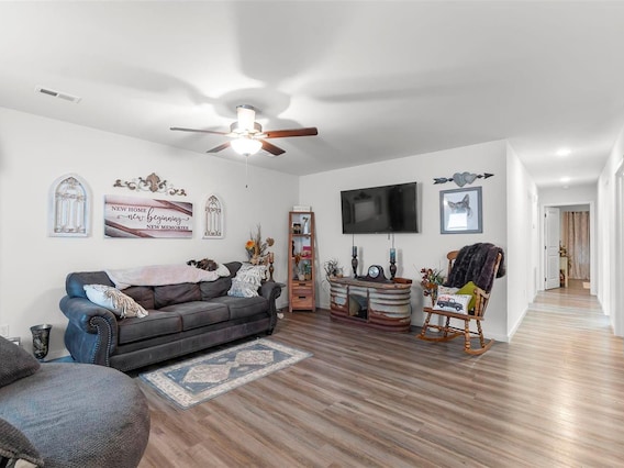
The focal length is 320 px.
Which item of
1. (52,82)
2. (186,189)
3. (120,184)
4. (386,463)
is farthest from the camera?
(186,189)

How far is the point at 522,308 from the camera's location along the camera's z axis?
519cm

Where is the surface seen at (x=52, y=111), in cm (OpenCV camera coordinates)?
(-245, -116, 295)

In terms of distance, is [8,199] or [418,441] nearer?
[418,441]

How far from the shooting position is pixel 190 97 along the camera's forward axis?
2663 millimetres

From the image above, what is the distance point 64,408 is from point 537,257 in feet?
28.0

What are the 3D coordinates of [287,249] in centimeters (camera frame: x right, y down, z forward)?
(-46, 28, 580)

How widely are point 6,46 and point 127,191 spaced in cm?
191

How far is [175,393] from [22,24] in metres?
2.62

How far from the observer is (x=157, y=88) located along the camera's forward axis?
2.51m

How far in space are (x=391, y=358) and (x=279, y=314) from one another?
216 cm

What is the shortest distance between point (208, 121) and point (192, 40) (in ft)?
4.32

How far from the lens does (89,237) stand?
3.41 metres

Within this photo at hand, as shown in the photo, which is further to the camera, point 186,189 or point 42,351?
point 186,189

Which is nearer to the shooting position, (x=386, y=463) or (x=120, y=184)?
(x=386, y=463)

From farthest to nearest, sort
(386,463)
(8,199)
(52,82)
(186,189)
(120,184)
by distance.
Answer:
(186,189) → (120,184) → (8,199) → (52,82) → (386,463)

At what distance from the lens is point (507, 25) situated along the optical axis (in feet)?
6.13

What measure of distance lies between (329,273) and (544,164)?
377 centimetres

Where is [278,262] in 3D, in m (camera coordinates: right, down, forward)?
(-0.59, 0.49, 5.60)

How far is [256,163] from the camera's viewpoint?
199 inches

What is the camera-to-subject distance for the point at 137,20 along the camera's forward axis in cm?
174

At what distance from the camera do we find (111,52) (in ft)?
6.64

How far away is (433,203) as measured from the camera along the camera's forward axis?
4562 mm
